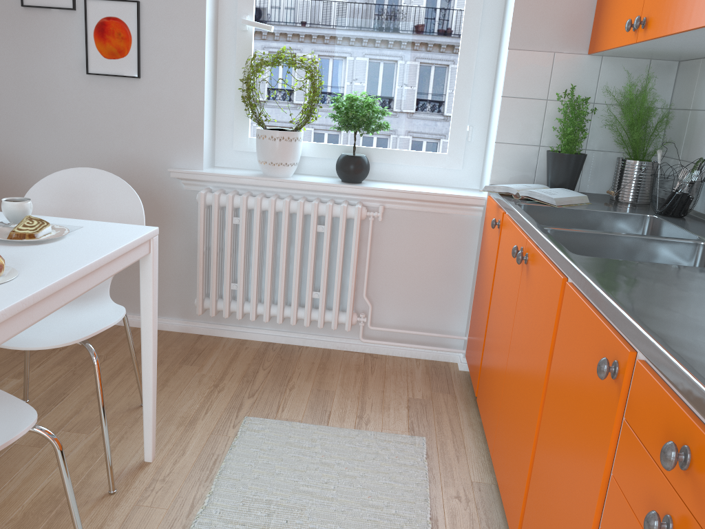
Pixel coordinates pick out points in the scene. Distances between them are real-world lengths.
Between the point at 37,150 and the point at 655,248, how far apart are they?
2.62 metres

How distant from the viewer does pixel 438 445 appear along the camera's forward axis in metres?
2.18

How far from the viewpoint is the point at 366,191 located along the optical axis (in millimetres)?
2699

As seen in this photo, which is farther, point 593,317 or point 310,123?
point 310,123

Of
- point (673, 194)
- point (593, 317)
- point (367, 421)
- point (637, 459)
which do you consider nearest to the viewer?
point (637, 459)

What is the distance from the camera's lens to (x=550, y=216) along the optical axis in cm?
215

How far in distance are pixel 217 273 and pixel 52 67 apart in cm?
119

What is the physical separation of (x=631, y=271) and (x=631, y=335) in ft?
1.23

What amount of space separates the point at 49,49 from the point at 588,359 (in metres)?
2.62

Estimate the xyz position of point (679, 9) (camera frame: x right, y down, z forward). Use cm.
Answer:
(93, -67, 165)

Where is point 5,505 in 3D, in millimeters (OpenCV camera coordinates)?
(-924, 699, 1718)

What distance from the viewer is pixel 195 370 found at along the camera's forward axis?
103 inches

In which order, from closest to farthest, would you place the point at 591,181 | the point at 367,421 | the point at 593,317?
the point at 593,317 < the point at 367,421 < the point at 591,181

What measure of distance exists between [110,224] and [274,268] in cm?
113

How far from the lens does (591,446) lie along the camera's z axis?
1.12m

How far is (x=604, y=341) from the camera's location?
3.66 ft

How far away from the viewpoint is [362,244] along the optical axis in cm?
282

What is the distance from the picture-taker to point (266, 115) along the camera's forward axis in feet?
9.07

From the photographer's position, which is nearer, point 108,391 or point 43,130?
point 108,391

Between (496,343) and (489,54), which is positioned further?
(489,54)

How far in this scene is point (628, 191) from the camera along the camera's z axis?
2.34 metres

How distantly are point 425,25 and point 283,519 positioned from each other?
2.10 m

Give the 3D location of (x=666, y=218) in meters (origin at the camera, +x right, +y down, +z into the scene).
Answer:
(1.12, -0.13, 2.05)
